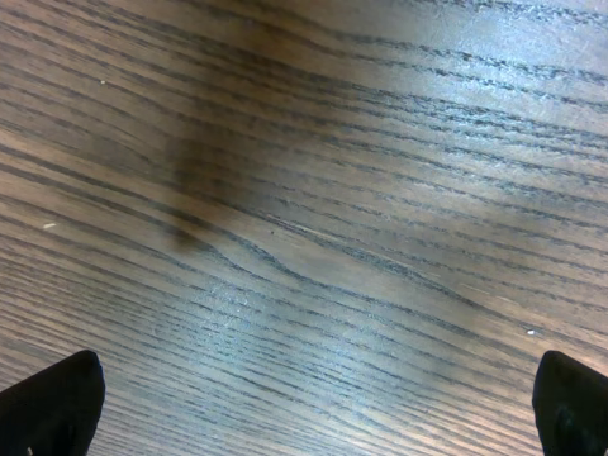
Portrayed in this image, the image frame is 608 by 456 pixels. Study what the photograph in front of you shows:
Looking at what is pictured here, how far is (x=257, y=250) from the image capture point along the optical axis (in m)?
0.12

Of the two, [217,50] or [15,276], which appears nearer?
[217,50]

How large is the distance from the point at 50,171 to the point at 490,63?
0.12 metres

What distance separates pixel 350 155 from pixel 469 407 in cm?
9.1

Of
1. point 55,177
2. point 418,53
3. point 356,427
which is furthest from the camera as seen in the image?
point 356,427

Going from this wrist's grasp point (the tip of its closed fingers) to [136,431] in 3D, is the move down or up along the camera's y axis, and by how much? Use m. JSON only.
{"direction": "down", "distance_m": 0.040}

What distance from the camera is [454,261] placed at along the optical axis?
11.4 cm

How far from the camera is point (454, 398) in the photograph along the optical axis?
131 mm

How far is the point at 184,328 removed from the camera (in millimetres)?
131

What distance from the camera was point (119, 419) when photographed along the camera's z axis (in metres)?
0.15

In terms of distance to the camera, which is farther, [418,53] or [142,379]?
[142,379]

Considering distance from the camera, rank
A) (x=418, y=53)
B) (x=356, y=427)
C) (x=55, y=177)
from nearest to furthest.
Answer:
(x=418, y=53)
(x=55, y=177)
(x=356, y=427)

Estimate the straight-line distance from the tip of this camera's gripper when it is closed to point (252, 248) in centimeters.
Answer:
4.0

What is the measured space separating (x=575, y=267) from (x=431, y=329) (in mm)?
43

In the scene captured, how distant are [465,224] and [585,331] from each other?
5.0 centimetres

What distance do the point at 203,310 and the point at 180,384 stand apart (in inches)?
1.24

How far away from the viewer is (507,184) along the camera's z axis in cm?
10.5

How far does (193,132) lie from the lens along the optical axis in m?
0.11

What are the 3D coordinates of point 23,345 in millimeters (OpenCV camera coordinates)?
(-95, 40, 140)

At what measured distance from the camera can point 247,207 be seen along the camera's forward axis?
0.12 metres

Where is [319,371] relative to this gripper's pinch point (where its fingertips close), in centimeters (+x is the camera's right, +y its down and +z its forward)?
(0.4, 1.2, 3.7)

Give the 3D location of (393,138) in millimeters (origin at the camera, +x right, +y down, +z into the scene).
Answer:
(23, -23, 104)

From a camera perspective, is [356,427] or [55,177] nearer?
[55,177]

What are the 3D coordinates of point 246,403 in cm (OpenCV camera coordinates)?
(-2.0, 6.0, 14.0)

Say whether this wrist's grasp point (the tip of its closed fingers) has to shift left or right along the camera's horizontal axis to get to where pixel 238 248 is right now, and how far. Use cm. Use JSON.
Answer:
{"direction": "left", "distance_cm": 2.0}

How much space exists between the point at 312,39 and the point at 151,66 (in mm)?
41

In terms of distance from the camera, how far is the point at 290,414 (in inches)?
5.50
